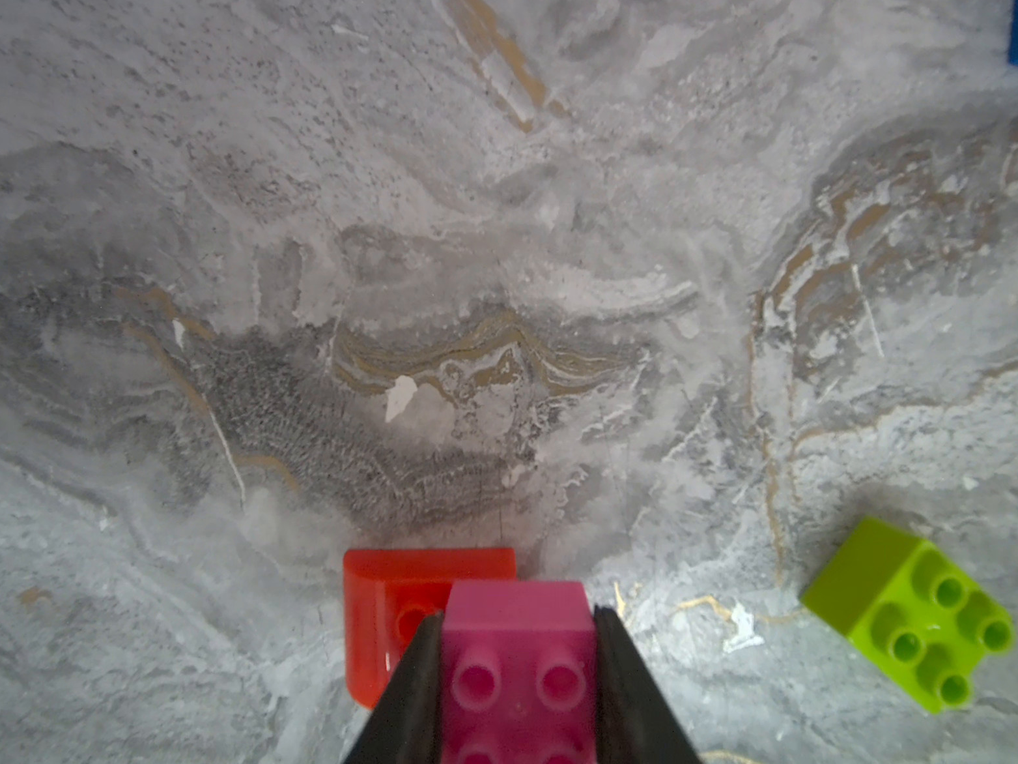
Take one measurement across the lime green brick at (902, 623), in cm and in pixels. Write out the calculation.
Real size ~ 3.0 cm
Opposite edges: (872, 660), (954, 564)
Size in the image = sqrt((954 - 872)**2 + (660 - 564)**2) = 126 px
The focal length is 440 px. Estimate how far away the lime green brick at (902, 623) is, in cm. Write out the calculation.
Depth = focal length * real size / size in the image = 440 * 3.0 / 126 = 10.5 cm
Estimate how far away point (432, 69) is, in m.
0.12
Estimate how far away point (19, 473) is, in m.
0.12
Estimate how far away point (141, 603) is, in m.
0.12
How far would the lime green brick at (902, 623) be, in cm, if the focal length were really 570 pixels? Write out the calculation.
Depth = focal length * real size / size in the image = 570 * 3.0 / 126 = 13.6 cm
